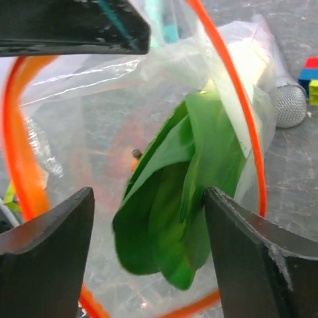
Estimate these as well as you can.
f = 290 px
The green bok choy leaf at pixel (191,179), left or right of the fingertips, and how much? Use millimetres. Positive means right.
20
